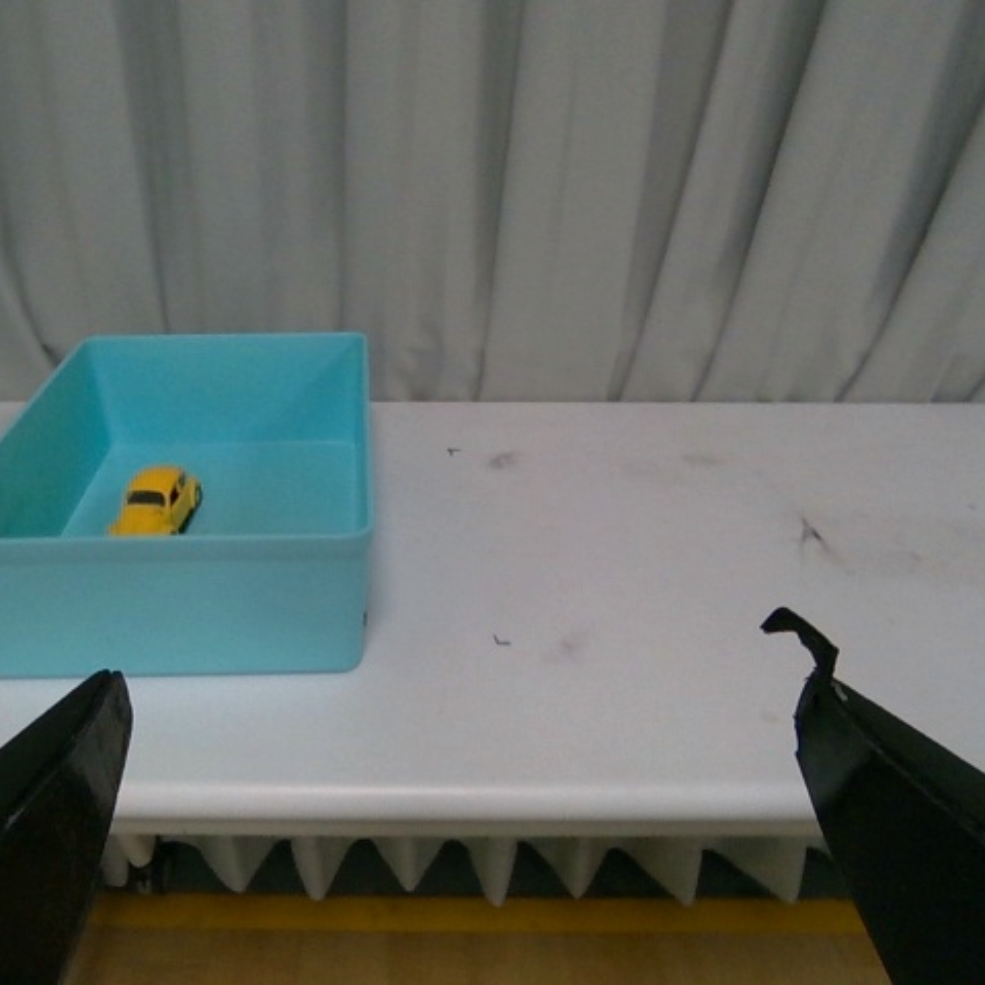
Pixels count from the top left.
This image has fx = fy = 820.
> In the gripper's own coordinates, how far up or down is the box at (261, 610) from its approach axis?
It's 20.6 cm down.
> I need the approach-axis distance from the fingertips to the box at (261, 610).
Estimated 28.3 cm.
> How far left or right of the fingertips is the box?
6.9 cm left to line up with the box.
